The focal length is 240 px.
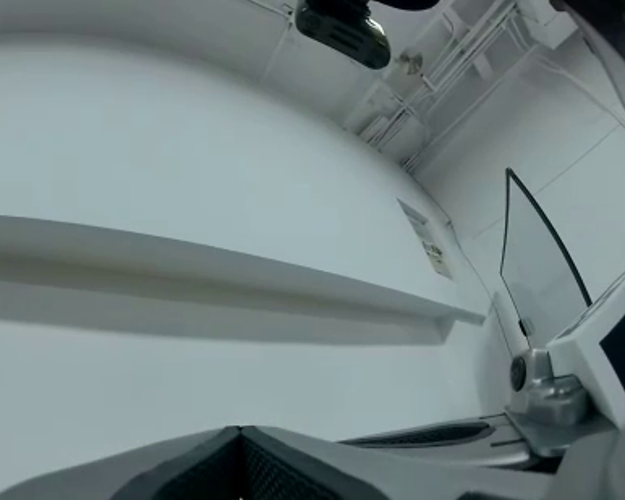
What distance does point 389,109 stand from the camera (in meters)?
2.222

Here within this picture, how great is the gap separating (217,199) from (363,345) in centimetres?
71.9

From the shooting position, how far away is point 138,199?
18.16 inches

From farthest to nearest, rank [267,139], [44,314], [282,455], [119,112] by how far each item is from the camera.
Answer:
[267,139], [119,112], [44,314], [282,455]

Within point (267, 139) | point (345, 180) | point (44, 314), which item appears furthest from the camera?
point (345, 180)

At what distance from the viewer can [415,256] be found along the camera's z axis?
4.266 ft

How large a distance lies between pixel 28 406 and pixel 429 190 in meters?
3.080

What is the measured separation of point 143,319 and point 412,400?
1.061 m

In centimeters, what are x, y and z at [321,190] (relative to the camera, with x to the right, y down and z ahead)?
(4.0, -24.3, 103.9)

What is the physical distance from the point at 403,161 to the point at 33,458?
323.0cm

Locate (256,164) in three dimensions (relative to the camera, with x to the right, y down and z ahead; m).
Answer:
(-0.183, -0.308, 0.859)

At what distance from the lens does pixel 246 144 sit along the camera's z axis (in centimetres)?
91.5

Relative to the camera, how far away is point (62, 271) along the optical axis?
0.382m

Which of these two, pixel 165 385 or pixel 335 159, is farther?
pixel 335 159

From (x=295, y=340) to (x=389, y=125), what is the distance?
2.258 meters

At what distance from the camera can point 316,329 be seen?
31.21 inches

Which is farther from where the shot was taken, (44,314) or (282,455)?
(44,314)

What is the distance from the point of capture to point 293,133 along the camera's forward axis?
1310 mm

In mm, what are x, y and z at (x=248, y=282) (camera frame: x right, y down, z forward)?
(-178, 89, 674)

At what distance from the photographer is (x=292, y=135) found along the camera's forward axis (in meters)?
1.281

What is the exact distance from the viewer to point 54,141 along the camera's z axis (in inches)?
15.95

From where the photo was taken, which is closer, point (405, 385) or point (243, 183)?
point (243, 183)

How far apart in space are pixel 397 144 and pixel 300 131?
1.498 m
